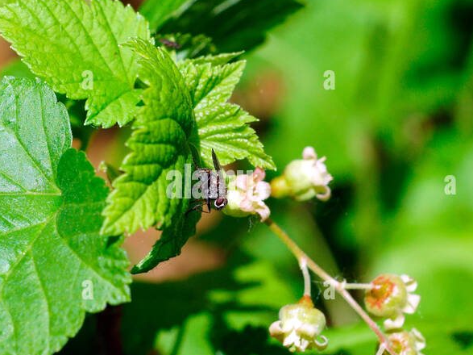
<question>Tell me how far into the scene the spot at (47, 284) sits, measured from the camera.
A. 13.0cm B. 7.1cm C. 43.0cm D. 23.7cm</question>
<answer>A</answer>
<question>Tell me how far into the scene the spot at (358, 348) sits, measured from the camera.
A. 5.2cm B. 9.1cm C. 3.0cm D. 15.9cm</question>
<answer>D</answer>
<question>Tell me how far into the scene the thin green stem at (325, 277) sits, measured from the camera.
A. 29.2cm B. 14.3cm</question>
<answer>B</answer>
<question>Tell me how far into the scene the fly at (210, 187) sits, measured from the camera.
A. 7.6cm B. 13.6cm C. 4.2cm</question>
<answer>B</answer>
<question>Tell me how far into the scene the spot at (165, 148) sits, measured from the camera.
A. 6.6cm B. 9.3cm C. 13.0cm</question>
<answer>C</answer>
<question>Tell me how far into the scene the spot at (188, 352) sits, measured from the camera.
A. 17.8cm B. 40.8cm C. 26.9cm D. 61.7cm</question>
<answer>A</answer>
